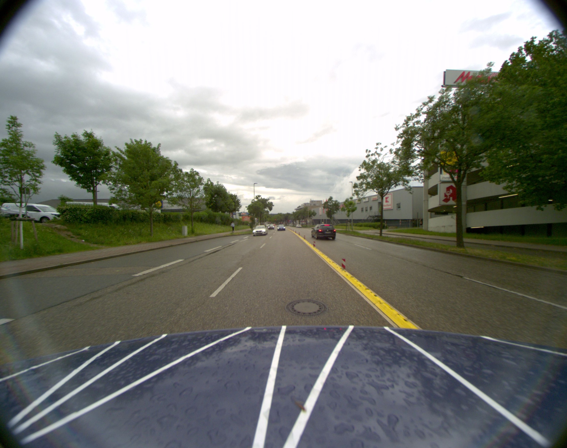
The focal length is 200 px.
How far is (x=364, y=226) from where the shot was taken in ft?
150

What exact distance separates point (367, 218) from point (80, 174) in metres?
57.6

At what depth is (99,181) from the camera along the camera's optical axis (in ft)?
52.1

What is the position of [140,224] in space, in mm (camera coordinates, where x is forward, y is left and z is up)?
(21721, 15683, 171)

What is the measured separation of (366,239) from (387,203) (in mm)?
37484

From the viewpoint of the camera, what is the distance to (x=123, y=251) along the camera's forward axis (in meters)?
12.3

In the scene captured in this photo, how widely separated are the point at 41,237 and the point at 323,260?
1660 cm

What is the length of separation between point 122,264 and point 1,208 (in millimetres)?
9141

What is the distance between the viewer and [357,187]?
64.0 feet

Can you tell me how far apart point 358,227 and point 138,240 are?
40191 millimetres

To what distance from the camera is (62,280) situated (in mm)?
6486

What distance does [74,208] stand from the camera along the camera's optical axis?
586 inches

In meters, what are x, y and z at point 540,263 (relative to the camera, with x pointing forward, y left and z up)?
(7.44, -9.56, -1.40)

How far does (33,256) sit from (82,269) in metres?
3.89

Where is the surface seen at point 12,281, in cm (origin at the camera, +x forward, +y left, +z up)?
(627, 857, -174)

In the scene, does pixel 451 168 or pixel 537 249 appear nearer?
pixel 451 168

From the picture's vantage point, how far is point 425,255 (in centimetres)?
1014

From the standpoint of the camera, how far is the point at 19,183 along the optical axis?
31.6ft

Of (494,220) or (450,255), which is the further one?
(494,220)

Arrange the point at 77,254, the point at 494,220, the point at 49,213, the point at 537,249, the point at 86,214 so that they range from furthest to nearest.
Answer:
the point at 494,220 > the point at 49,213 > the point at 86,214 > the point at 537,249 > the point at 77,254

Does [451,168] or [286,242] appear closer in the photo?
[451,168]

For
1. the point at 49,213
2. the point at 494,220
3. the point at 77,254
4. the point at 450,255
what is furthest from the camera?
the point at 494,220

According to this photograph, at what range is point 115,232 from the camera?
679 inches
